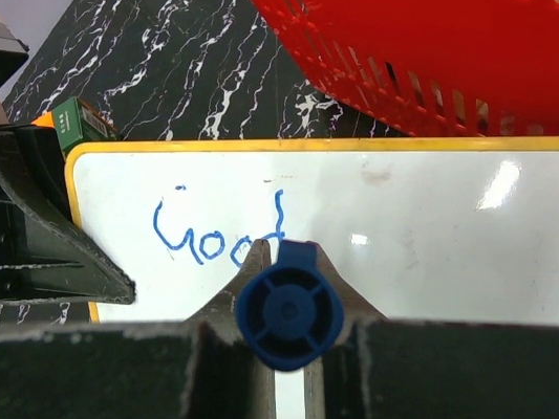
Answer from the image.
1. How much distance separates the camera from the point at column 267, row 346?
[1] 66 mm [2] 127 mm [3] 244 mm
1
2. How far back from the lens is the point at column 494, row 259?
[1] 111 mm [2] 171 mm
2
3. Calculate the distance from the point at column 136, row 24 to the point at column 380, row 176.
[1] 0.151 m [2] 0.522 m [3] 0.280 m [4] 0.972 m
2
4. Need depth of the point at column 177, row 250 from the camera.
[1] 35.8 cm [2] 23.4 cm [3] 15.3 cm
2
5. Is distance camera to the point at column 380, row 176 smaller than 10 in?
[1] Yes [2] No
1
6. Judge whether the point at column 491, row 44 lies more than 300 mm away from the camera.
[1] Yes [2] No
2
